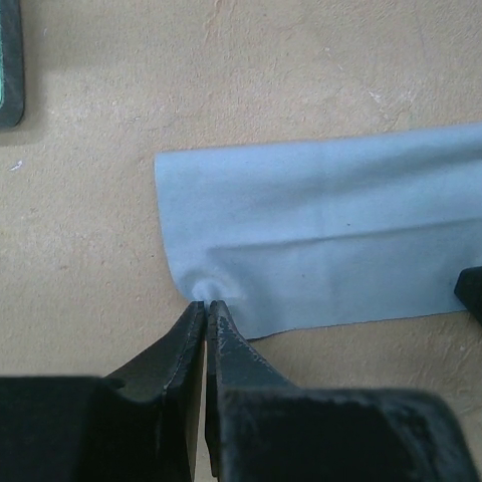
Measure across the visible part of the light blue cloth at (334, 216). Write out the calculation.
True size: about 7.5 cm
Opposite edges: (327, 140), (344, 322)
Apparent size = sqrt((344 - 327)^2 + (322 - 140)^2) = 183 px
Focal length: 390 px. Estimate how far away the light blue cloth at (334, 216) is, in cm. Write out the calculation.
Depth = focal length * true size / apparent size = 390 * 7.5 / 183 = 16.0 cm
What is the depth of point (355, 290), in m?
0.162
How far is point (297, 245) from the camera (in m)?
0.162
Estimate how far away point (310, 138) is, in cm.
16.3
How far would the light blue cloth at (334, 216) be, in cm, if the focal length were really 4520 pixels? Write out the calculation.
Depth = focal length * true size / apparent size = 4520 * 7.5 / 183 = 185.2 cm
